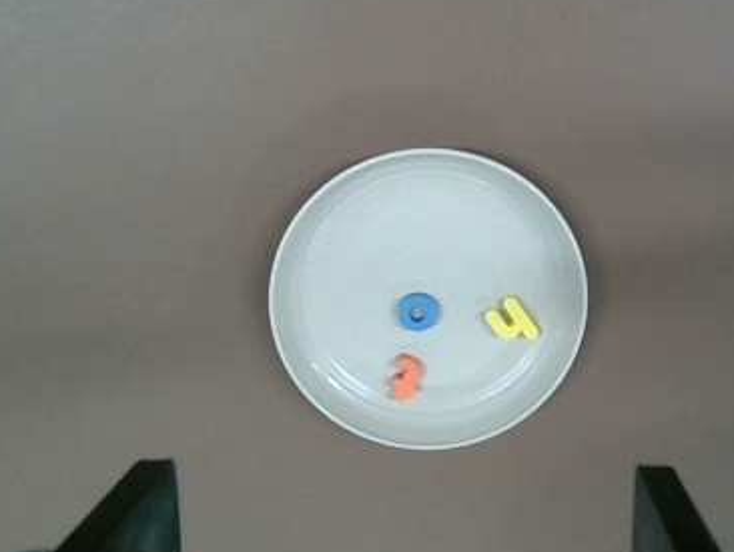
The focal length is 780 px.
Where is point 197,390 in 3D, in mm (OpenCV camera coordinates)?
(-111, 75, 545)

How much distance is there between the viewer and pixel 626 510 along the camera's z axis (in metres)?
0.547

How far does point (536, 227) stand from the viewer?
480mm

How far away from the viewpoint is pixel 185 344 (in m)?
0.536

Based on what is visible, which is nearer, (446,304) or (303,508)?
(446,304)

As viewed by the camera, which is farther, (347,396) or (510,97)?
(347,396)

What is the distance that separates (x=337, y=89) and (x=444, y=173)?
8.3cm

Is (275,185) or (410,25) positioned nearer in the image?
(410,25)

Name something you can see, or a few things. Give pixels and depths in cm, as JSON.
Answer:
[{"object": "beige plate", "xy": [349, 259], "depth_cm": 50.2}]

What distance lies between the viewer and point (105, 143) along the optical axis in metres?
0.498

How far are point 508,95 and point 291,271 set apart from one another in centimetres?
17.4

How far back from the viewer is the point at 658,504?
0.129 m

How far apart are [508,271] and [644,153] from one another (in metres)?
0.115

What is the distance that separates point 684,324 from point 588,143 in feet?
0.459

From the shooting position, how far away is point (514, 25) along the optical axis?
45.2 cm

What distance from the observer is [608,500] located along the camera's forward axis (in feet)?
1.790

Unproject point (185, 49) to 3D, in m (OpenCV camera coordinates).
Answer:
(-0.109, -0.138, 0.475)

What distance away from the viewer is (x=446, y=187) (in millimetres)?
480
